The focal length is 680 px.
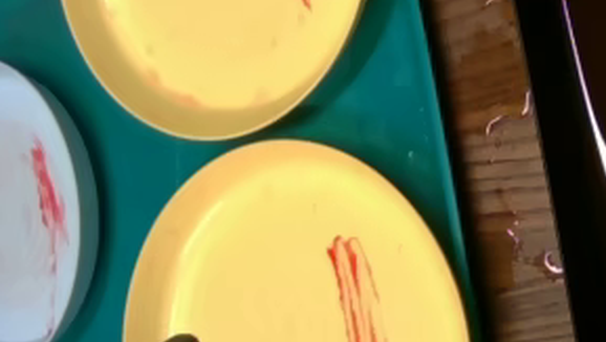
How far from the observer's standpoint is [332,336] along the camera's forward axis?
0.314m

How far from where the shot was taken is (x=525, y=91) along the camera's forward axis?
267 mm

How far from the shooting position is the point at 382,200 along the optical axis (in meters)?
0.289

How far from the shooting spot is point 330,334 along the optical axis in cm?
31.4

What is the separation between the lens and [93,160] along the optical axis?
412 mm

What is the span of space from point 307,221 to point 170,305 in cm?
9.1

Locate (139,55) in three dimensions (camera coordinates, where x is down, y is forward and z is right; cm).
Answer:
(-6.1, 37.3, -8.2)

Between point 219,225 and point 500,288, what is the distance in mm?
142

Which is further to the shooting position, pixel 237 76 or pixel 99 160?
pixel 99 160

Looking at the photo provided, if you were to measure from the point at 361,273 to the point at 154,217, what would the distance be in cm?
13.4

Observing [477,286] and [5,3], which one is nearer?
[477,286]

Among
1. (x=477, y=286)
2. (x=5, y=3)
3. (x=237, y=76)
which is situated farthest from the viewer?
(x=5, y=3)

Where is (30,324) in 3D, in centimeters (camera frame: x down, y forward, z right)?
(8.8, 44.3, -15.5)

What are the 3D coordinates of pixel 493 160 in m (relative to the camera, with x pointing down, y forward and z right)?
(-0.004, 0.277, 0.080)

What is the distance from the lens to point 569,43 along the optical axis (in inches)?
9.86

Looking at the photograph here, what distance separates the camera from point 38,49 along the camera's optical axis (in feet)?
1.432

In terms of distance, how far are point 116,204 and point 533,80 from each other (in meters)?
0.254

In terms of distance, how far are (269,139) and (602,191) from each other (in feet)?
0.528

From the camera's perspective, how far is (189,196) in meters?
0.347

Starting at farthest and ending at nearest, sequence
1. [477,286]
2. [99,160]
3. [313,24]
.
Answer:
[99,160]
[313,24]
[477,286]

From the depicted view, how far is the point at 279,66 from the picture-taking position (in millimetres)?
328

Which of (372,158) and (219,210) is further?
(219,210)

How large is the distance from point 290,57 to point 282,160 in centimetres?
4.9
